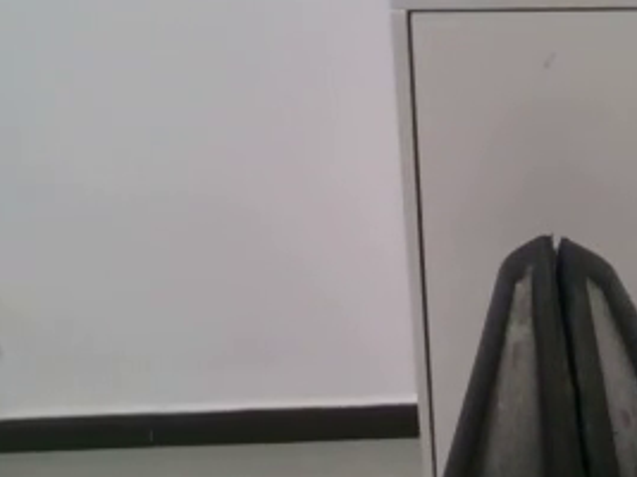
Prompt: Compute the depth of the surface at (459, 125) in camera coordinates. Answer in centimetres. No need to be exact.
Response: 50 centimetres

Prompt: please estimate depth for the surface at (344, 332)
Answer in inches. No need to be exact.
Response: 40 inches

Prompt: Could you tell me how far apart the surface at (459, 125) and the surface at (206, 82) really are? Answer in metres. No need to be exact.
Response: 0.39 metres

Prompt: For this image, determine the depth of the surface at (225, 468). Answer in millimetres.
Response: 1134 millimetres

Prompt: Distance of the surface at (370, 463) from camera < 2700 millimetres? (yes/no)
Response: yes

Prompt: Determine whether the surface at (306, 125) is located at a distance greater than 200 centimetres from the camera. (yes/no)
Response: no

